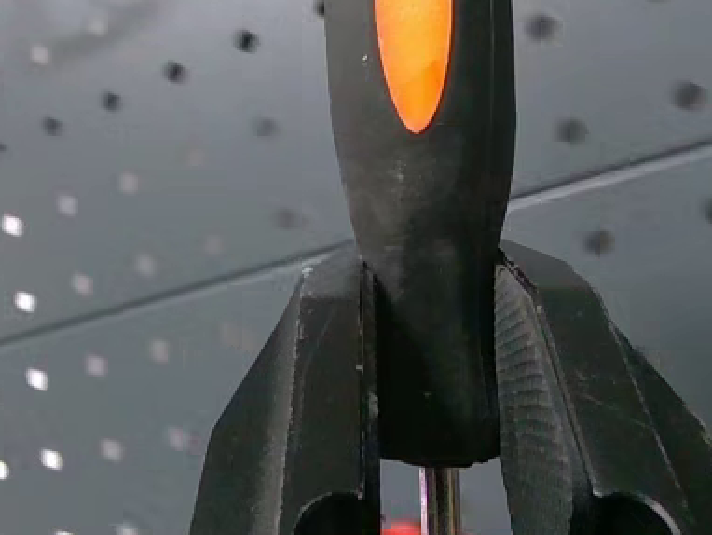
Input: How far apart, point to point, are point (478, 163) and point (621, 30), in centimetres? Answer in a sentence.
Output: It comes to 10.6 centimeters.
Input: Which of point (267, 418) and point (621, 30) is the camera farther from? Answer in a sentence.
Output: Point (621, 30) is the more distant one.
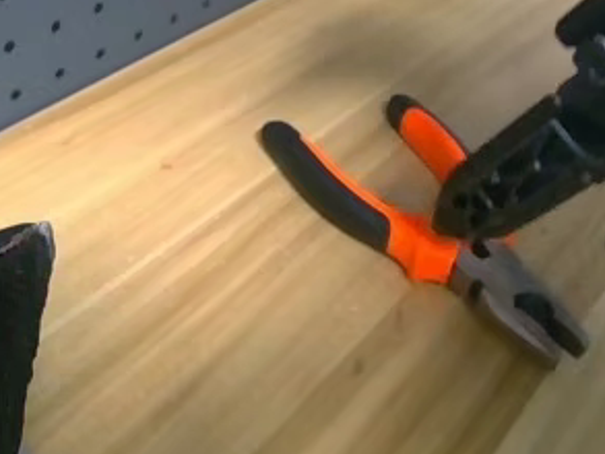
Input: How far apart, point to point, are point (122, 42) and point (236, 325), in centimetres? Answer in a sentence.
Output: It comes to 17.6 centimeters.
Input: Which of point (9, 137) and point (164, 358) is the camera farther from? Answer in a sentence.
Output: Point (9, 137) is the more distant one.
